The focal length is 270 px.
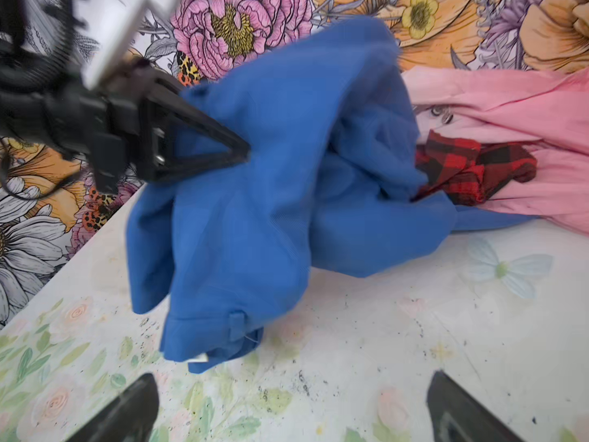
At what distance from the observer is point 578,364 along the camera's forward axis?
0.298m

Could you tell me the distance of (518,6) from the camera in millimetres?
461

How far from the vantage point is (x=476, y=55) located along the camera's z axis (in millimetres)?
518

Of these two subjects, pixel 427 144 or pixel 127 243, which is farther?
pixel 427 144

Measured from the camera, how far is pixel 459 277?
1.316 ft

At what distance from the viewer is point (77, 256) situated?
2.290 feet

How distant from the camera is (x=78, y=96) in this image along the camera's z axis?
0.177 meters

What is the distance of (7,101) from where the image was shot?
0.180m

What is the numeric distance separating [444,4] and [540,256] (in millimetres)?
419

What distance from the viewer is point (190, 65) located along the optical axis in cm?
68.8

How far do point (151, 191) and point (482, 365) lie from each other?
0.400 metres

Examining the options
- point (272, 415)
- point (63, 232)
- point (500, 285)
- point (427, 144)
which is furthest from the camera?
point (63, 232)

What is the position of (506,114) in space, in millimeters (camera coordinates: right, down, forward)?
(317, -149, 416)

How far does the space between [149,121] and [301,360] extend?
327 mm

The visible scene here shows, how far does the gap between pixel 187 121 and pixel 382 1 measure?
488 millimetres

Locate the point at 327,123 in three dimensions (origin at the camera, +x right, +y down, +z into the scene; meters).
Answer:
(0.024, -0.066, 0.203)

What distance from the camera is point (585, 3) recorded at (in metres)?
0.439

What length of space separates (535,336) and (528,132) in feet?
0.876

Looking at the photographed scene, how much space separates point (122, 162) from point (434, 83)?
1.628ft

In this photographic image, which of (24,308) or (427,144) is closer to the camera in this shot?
(427,144)

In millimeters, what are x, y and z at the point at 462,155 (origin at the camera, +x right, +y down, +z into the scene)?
(251, -90, 413)

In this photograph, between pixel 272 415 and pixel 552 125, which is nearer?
pixel 272 415

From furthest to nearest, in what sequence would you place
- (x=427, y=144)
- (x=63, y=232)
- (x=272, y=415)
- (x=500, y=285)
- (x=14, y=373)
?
(x=63, y=232) → (x=14, y=373) → (x=427, y=144) → (x=500, y=285) → (x=272, y=415)
